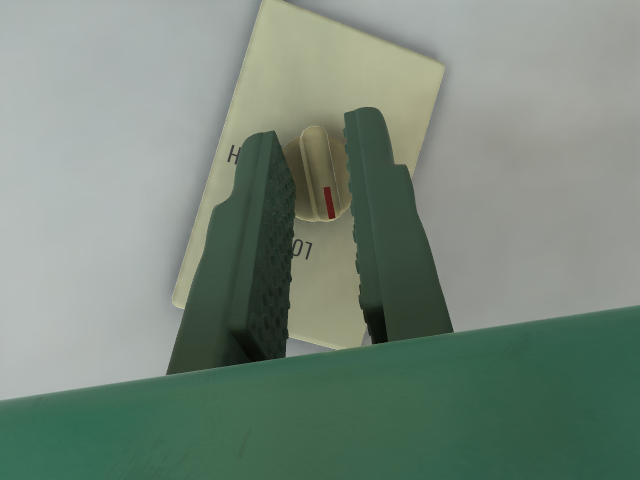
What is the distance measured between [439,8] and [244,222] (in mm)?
127

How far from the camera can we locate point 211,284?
8.2 centimetres

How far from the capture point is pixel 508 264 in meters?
0.173

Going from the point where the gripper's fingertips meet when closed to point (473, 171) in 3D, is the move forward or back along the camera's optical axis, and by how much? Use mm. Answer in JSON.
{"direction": "forward", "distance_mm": 28}

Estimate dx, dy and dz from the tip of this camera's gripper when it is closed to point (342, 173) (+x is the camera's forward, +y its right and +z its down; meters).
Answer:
(0.004, 0.008, 0.015)

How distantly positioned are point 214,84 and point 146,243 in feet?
0.205

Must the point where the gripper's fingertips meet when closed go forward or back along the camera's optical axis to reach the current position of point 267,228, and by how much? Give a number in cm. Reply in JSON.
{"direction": "back", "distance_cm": 4.6}

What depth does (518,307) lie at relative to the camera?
6.87 inches

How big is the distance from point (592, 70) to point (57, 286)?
223 mm

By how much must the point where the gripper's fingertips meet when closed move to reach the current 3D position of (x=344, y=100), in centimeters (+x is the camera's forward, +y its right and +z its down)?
(1.3, 1.0, -1.3)

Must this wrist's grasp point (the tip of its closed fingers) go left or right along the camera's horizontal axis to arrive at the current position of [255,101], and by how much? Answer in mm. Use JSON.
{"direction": "left", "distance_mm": 22}

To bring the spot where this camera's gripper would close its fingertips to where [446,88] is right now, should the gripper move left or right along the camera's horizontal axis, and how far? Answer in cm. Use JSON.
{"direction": "right", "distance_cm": 5.0}

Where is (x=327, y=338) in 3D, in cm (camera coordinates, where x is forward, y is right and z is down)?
(15.7, 0.3, 3.7)

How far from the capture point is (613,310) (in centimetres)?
4.7

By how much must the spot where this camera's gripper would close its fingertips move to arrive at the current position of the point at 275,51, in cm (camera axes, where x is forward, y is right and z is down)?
(0.9, -1.5, -2.9)

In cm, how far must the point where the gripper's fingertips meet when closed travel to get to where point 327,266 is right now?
4.9

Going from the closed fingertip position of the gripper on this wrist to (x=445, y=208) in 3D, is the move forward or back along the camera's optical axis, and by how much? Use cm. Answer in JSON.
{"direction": "forward", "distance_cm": 2.7}

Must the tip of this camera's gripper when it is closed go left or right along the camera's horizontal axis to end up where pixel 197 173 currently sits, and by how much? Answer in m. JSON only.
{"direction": "left", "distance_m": 0.044}

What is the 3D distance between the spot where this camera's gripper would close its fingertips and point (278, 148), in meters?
0.024

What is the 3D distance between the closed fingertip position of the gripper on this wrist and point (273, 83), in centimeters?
2.6
